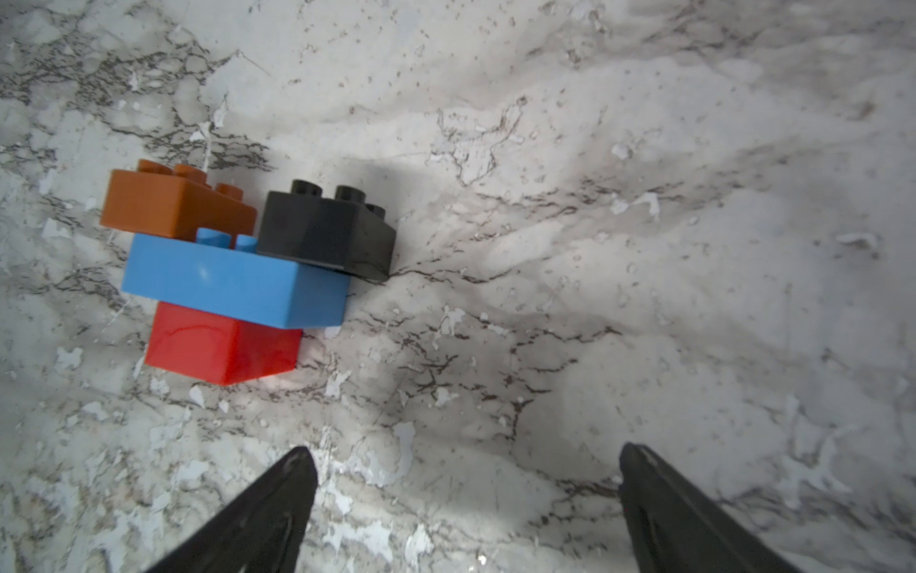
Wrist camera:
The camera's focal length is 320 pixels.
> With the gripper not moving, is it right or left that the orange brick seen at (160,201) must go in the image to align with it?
Right.
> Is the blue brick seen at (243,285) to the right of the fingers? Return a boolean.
False
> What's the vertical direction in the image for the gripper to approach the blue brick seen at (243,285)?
Up.
